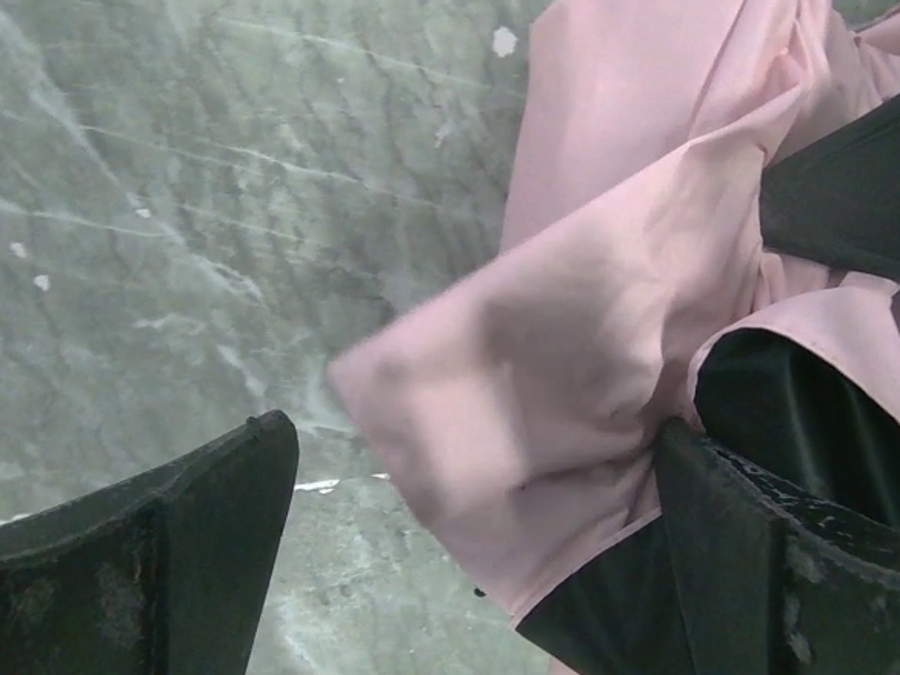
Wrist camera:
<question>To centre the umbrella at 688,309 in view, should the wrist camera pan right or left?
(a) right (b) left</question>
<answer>a</answer>
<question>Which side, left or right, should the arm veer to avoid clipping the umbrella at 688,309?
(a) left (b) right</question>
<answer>a</answer>
